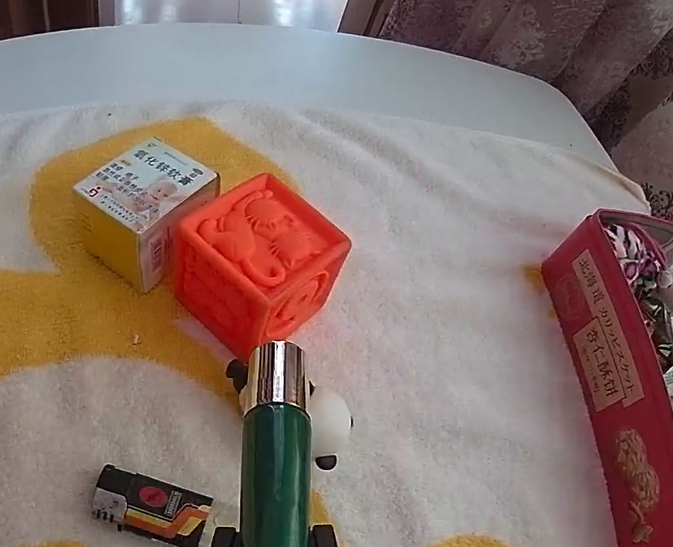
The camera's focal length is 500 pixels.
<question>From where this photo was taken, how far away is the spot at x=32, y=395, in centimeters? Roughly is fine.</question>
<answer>18</answer>
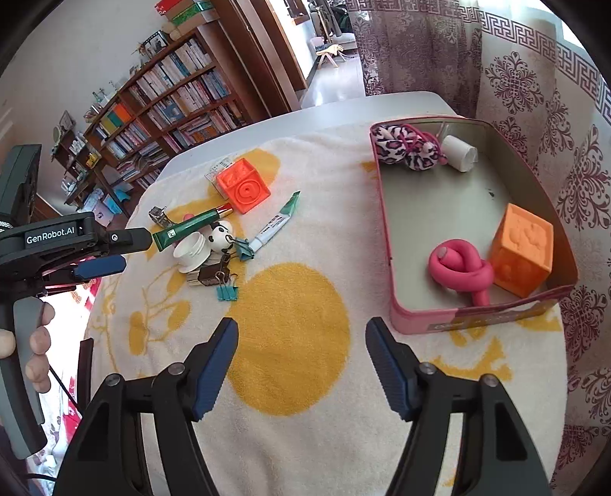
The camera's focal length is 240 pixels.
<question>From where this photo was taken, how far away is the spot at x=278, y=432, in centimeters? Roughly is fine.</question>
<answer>16</answer>
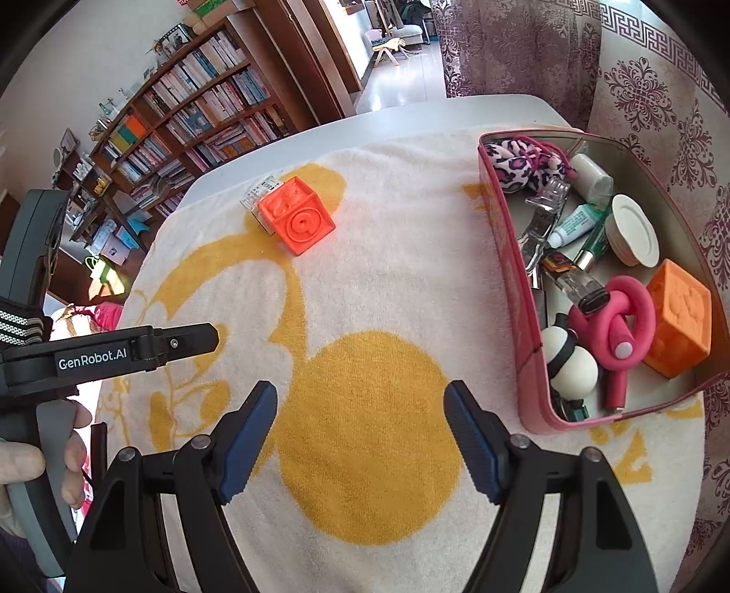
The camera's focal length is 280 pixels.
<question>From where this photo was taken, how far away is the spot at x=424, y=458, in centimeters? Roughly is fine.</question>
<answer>16</answer>
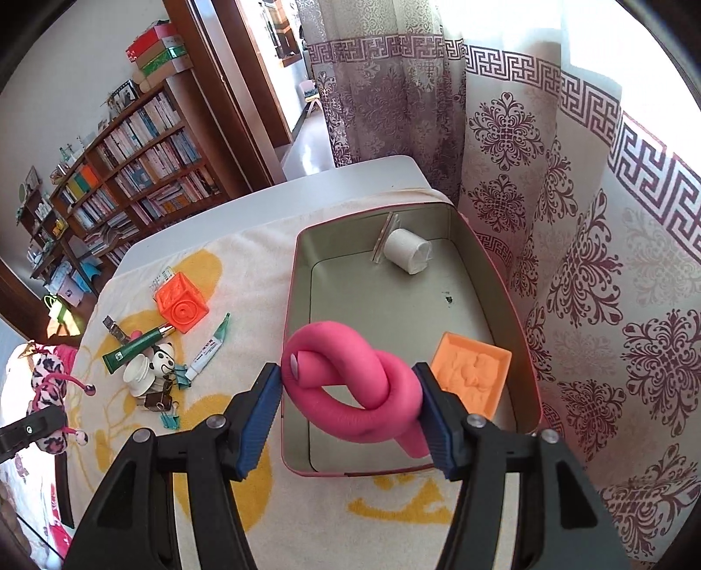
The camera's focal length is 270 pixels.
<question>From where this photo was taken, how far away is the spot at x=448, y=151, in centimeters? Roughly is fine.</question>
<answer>46</answer>
